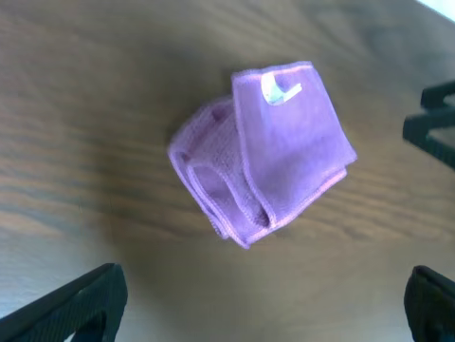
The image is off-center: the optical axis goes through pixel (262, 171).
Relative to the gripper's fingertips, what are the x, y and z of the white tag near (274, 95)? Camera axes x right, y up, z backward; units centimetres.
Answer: (1.0, 9.5, -15.3)
